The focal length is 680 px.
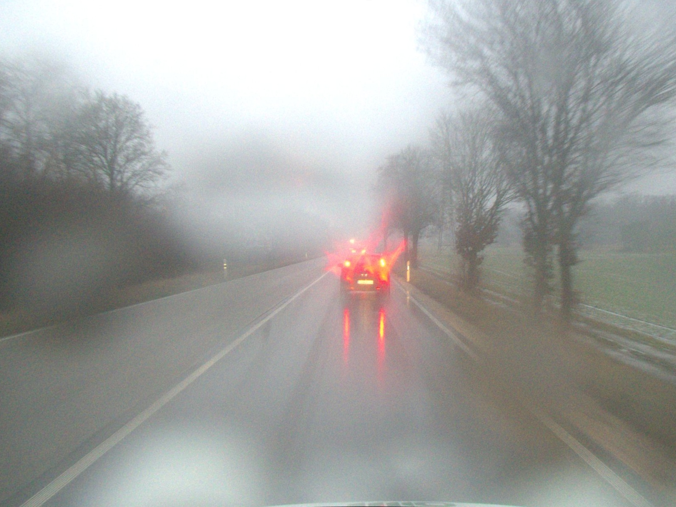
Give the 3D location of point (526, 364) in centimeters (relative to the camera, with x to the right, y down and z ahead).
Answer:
(264, 148, 946)

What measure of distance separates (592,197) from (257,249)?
42.6 m

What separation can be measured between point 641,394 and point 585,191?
45.6ft

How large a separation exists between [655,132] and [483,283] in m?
17.3

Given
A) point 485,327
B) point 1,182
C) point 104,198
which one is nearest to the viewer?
point 485,327

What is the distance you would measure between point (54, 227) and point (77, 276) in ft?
5.70

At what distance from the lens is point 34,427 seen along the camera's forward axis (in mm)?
6045

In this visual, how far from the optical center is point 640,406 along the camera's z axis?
6826 mm

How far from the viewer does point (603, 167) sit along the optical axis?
63.1 feet

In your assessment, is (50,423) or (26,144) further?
(26,144)

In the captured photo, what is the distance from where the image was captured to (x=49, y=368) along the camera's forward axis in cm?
879

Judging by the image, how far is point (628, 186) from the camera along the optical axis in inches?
689

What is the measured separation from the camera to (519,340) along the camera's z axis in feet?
38.0

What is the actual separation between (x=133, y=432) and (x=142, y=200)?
2688 inches

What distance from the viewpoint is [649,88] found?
56.7 feet

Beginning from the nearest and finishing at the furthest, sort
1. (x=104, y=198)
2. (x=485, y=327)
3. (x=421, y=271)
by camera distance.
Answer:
(x=485, y=327) → (x=104, y=198) → (x=421, y=271)

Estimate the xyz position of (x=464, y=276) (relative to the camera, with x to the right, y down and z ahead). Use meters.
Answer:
(6.64, 1.14, 35.52)

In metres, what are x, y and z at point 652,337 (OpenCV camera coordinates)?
(12.10, 3.09, 25.81)

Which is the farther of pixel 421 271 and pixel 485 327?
pixel 421 271

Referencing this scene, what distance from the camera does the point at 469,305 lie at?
19.4m

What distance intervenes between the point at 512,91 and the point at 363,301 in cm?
750

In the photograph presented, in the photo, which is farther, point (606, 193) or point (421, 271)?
point (421, 271)

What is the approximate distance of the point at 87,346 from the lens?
1086cm
